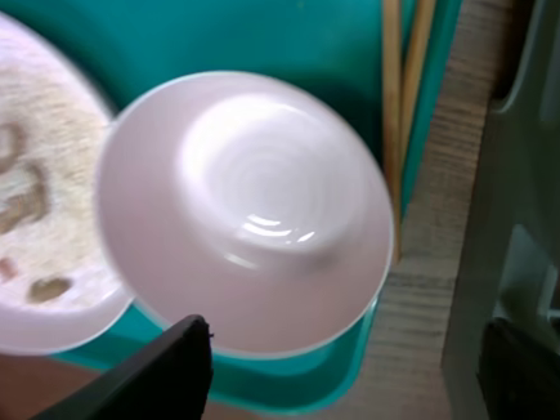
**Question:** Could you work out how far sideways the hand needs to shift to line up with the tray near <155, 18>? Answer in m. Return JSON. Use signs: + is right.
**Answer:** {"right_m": -0.085}

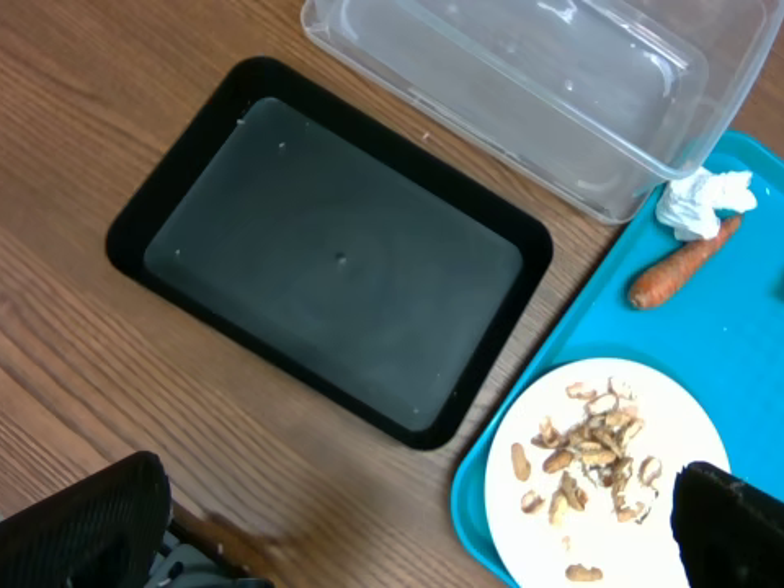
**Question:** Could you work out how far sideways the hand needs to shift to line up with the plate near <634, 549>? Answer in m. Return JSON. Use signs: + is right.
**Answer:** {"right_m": 0.155}

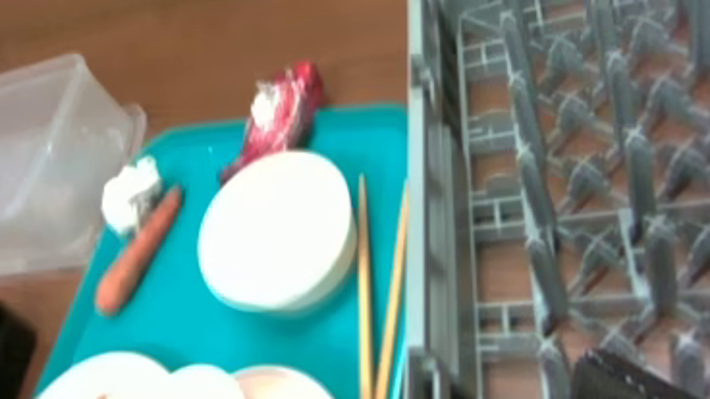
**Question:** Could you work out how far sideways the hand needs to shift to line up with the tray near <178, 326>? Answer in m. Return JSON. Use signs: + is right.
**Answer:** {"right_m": -0.072}

